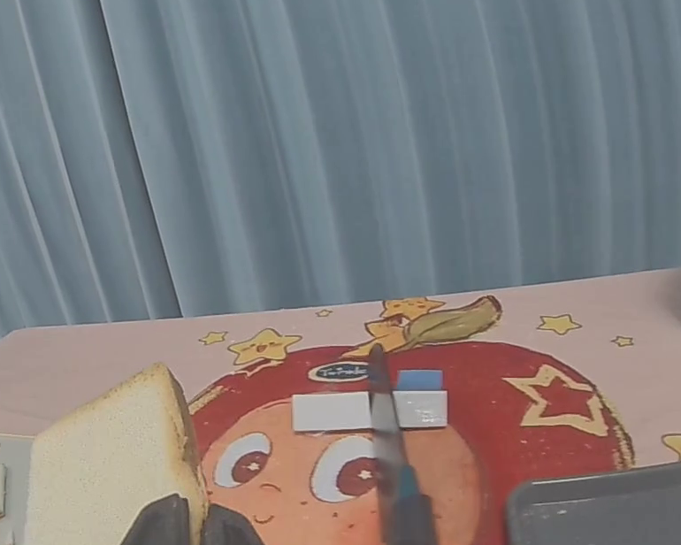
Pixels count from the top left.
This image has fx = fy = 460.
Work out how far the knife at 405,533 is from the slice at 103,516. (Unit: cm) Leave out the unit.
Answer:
15.0
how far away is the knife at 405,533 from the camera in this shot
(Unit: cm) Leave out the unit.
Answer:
19.3
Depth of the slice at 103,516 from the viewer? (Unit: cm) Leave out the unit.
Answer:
8.2
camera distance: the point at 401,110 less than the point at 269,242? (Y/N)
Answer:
Y
